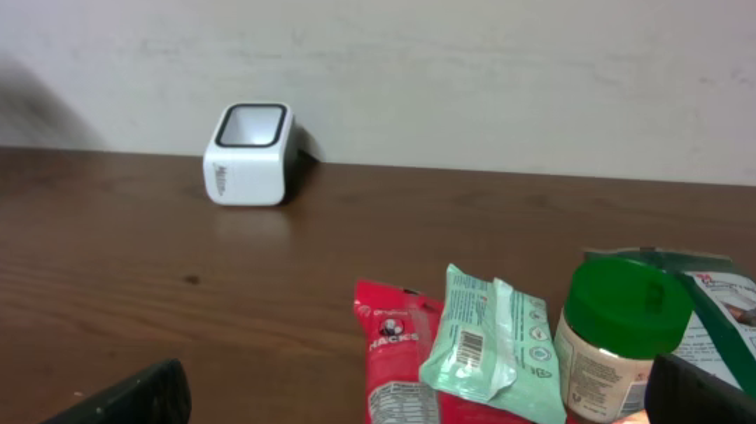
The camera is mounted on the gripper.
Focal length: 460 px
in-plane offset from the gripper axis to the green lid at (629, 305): Right 118 millimetres, down 68 millimetres.
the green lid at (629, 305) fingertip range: 194 millimetres.
